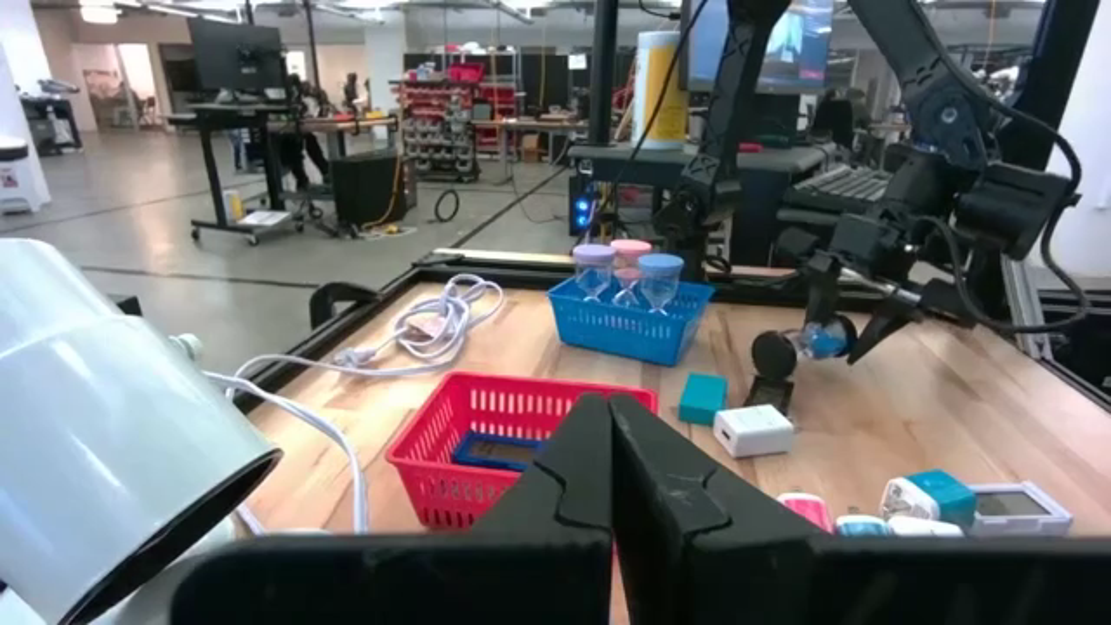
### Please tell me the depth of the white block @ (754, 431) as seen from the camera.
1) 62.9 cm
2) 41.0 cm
2

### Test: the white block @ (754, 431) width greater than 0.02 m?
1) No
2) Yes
2

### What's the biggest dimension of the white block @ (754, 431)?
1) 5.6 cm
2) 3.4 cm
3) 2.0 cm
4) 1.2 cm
1

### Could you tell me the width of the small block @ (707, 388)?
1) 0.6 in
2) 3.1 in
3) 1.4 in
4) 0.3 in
3

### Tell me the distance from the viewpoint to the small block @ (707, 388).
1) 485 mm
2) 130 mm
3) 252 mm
1

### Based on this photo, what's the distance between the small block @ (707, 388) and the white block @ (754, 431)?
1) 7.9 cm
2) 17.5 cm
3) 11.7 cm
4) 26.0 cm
1

